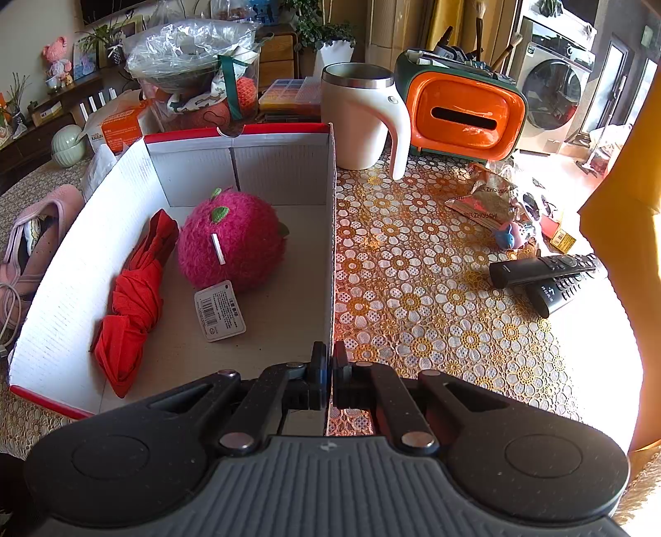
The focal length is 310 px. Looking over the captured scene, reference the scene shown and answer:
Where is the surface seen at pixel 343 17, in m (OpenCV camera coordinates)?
(0.075, -1.365, 1.205)

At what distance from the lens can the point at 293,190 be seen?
0.32 m

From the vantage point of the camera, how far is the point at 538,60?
98.8 centimetres

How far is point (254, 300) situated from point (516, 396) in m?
0.25

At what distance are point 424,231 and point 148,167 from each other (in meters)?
0.31

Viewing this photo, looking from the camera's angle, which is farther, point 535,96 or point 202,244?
point 535,96

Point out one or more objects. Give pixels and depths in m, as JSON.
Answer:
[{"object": "folded red umbrella", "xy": [132, 306], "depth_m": 0.217}, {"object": "snack packet", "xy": [483, 198], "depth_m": 0.334}, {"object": "white mug", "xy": [360, 112], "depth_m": 0.313}, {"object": "fuzzy magenta plush fruit", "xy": [231, 240], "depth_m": 0.223}, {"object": "orange tissue holder", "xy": [463, 116], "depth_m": 0.353}, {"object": "open red-rimmed cardboard box", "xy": [265, 165], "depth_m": 0.297}]

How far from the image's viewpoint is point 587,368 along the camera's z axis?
227 mm

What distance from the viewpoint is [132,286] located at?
0.739ft

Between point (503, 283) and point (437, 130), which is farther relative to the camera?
point (437, 130)

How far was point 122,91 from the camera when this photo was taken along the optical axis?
4.397ft

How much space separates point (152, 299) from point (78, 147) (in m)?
0.48

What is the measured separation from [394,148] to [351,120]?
59 mm

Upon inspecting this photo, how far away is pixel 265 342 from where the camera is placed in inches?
9.67

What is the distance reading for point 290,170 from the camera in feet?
0.99

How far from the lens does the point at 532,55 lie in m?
0.97

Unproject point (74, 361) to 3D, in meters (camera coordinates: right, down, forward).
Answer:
(-0.200, 0.067, 0.176)

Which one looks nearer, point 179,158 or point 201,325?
point 201,325
